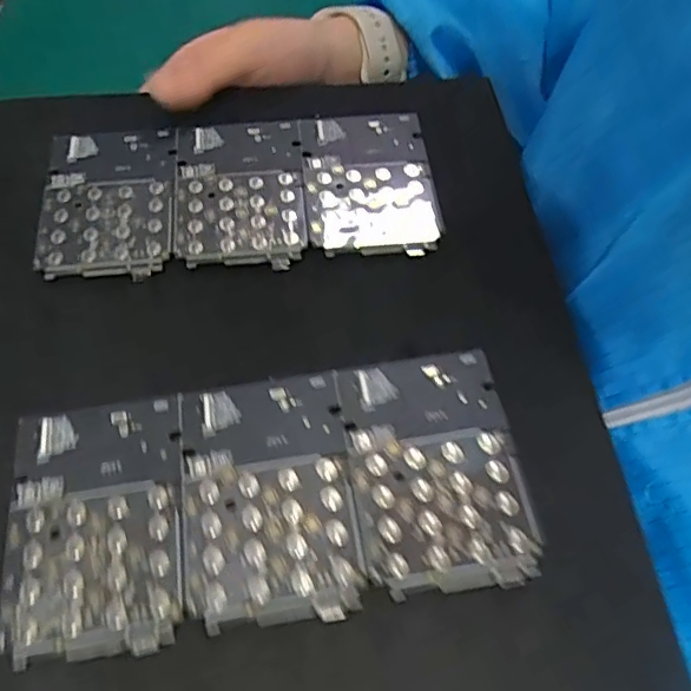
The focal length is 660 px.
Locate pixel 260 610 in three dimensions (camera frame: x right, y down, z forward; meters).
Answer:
(-0.026, 0.079, 0.198)

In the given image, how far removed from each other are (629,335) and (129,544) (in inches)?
7.50

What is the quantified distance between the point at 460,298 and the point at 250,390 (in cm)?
10.7

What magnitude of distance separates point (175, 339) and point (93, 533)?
0.277 ft

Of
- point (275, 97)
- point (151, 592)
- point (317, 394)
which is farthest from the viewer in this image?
point (275, 97)

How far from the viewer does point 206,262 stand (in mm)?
266

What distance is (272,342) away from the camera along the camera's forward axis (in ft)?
0.92

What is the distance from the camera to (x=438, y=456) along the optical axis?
223 mm

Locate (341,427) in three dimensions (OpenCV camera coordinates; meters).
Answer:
(-0.001, 0.028, 0.229)

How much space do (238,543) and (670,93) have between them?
219mm

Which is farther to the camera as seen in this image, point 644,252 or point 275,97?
point 275,97

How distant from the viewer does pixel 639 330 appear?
0.24 meters

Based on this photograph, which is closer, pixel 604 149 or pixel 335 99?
pixel 604 149

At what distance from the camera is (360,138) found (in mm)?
297

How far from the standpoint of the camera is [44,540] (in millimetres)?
209

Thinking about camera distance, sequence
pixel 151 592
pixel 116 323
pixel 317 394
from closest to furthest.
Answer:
pixel 151 592 < pixel 317 394 < pixel 116 323

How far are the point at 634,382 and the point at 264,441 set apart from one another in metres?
0.14

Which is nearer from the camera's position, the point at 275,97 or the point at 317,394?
the point at 317,394

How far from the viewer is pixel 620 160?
0.26m

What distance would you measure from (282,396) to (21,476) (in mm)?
91

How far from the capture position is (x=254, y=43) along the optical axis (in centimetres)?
30.6

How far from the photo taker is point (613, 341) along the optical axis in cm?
25.2

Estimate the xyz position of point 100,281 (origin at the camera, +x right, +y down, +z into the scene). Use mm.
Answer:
(-97, -25, 261)
